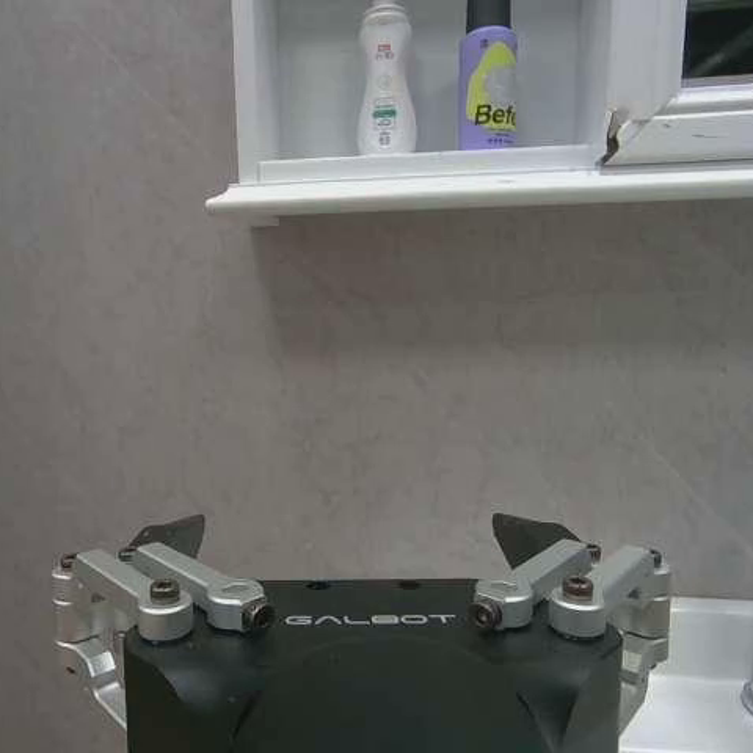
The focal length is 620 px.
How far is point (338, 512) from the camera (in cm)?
63.7
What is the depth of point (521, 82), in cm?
54.6
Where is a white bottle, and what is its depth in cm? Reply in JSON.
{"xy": [386, 129], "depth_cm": 50.7}
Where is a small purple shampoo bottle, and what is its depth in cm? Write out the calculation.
Pixel: (488, 69)
Edges: (460, 75), (515, 75)
Apparent span = 515 - 460 = 55 px
Real span ≈ 4.3 cm
Distance from the camera = focal length · real span / apparent span = 620 · 4.3 / 55 = 48.5 cm
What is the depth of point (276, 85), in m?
0.556
